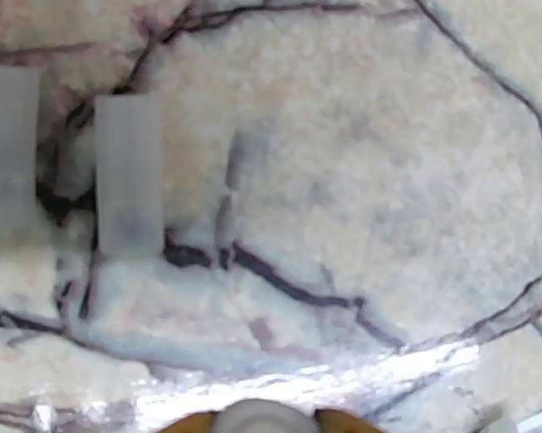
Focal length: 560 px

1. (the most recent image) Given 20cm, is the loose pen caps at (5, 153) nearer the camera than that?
Yes.
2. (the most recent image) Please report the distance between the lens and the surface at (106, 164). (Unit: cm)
12.3
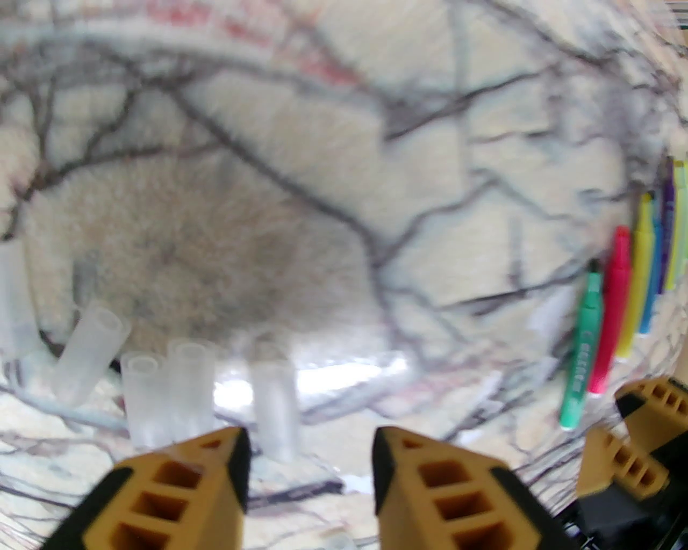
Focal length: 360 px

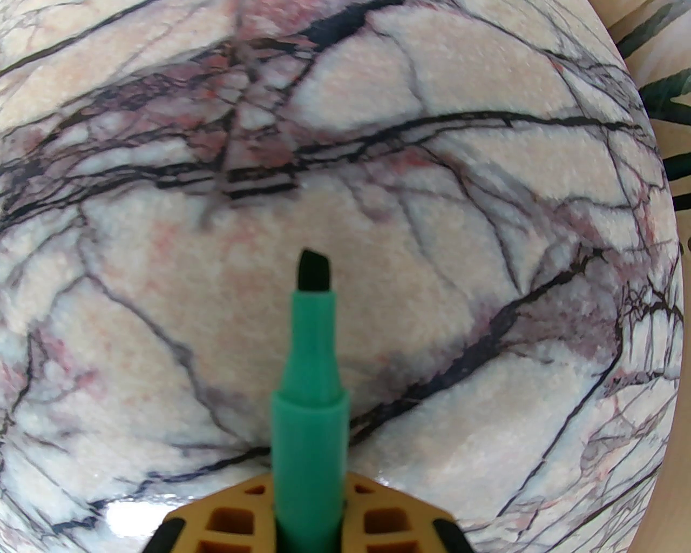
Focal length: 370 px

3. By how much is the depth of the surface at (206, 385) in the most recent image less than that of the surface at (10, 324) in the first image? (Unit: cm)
3.1
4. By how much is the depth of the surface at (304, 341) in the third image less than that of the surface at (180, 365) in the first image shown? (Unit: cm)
8.3
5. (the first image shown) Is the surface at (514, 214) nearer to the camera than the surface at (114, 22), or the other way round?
surface at (114, 22)
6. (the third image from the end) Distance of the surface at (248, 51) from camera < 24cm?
Yes.
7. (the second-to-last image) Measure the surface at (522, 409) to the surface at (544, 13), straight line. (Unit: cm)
21.0
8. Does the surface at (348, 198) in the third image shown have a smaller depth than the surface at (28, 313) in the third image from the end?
Yes.
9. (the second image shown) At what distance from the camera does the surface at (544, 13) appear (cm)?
10.8
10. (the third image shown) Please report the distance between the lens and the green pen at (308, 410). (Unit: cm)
5.7
